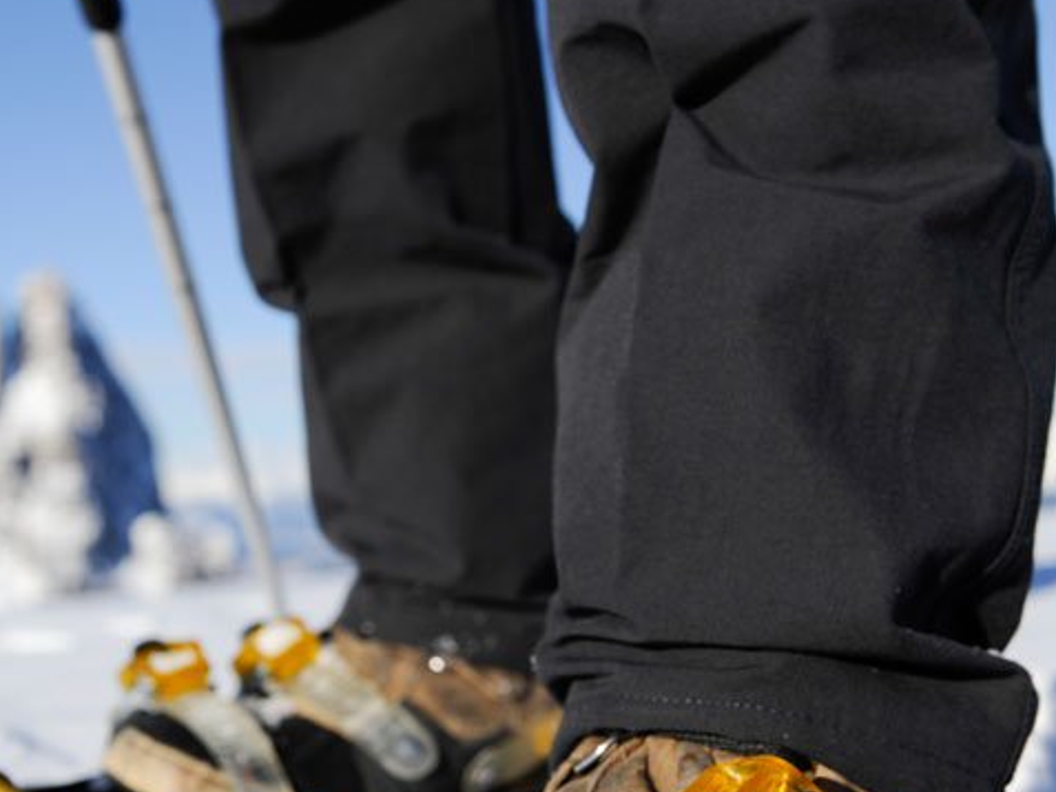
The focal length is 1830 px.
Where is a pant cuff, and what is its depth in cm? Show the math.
Pixel: (835, 726)
Opposite edges: (556, 682), (1017, 757)
Apparent size = √((1017 - 556)² + (757 - 682)²) = 467 px
Actual size ≈ 17.8 cm
Distance = focal length × actual size / apparent size = 1830 × 17.8 / 467 = 69.8 cm
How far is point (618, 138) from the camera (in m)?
0.78
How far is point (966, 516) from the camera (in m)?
0.71
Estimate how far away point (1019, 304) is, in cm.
73.1
